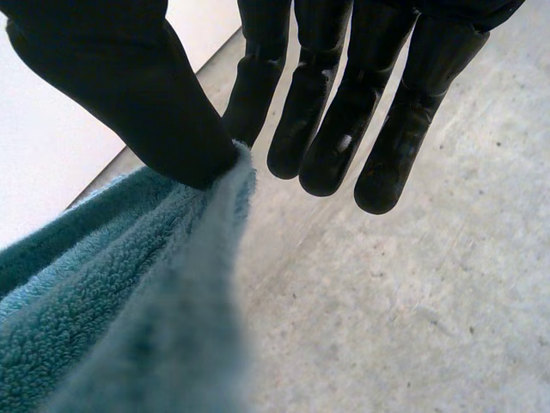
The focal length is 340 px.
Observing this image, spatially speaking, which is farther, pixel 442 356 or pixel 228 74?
pixel 228 74

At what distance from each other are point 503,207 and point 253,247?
52.6 cm

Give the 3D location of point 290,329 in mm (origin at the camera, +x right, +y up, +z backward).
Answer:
(39, -257, -693)

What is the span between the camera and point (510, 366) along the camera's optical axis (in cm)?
58.2

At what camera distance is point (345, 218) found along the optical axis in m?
0.75

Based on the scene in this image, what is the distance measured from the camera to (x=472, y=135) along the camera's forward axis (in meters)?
0.75

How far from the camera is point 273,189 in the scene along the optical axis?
81.5 centimetres

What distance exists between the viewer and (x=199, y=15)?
912 mm

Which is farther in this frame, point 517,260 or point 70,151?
point 70,151

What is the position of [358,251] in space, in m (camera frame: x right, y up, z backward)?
(0.184, -0.102, -0.717)

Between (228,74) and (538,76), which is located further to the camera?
(228,74)

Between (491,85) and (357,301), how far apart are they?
587 millimetres

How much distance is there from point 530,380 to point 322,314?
1.190 ft

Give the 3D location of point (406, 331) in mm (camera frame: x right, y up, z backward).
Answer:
(256, -244, -641)

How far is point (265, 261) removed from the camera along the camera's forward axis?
758 millimetres

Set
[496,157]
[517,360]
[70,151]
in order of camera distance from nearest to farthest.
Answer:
1. [517,360]
2. [496,157]
3. [70,151]

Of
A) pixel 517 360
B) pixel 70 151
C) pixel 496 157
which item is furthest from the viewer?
pixel 70 151

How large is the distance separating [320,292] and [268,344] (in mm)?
151

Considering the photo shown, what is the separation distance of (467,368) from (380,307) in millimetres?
176

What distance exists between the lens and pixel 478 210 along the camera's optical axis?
0.69 m

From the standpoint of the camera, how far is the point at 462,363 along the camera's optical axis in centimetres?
60.1

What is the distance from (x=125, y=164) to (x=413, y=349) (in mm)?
853

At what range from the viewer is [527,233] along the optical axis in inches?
25.58
